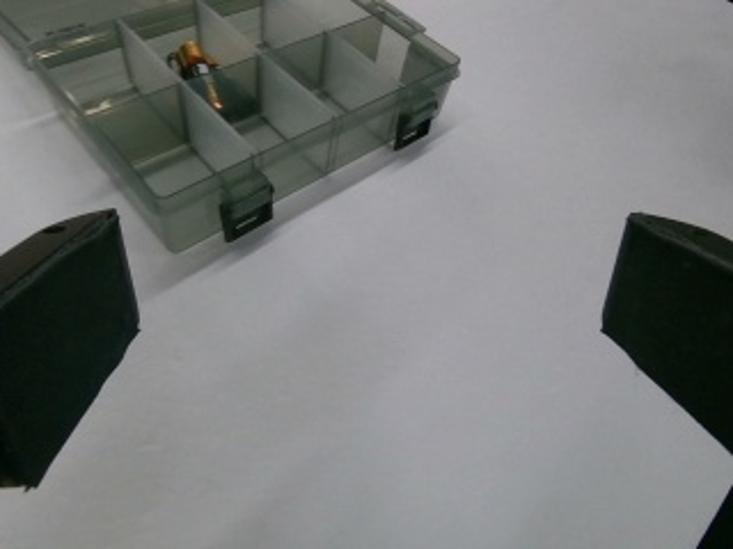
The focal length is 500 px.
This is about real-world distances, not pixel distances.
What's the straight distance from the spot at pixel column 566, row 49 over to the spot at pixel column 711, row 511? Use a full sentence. In the real scene, the spot at pixel column 566, row 49 and the spot at pixel column 711, row 511 are separated by 33.6cm, point to point.
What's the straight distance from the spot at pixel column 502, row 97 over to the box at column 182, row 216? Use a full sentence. In the real scene, the spot at pixel column 502, row 97 and the box at column 182, row 216 are separated by 24.1cm, point to point.
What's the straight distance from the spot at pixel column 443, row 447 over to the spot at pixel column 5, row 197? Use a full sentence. In the real scene, the spot at pixel column 443, row 447 and the spot at pixel column 5, row 197 are separated by 23.1cm, point to point.
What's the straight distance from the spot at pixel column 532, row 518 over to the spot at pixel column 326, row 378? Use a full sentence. In the real scene, the spot at pixel column 532, row 518 and the spot at pixel column 326, row 378 are separated by 9.5cm, point to point.
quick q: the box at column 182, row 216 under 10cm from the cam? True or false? False.
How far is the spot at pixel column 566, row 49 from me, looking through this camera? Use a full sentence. Relative to the camera, the spot at pixel column 566, row 49 sits at a depth of 40.0cm.
